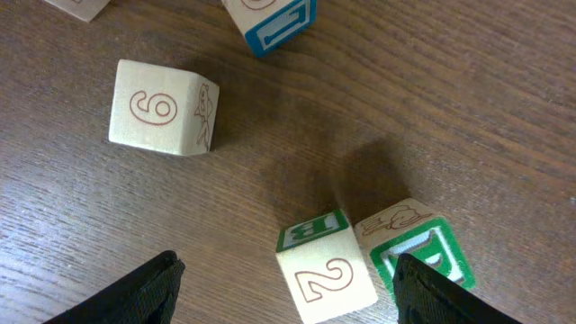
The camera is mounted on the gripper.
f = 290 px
**What is the remaining forward travel for the fingers to reach the green-bordered cube near <319, 255>? Reply in plain English.**
The green-bordered cube near <319, 255>: 11 millimeters.

**State the lateral offset of the green-bordered cube near <319, 255> with respect to the gripper tips. Reply in plain English.**
About 12 millimeters to the right, I think.

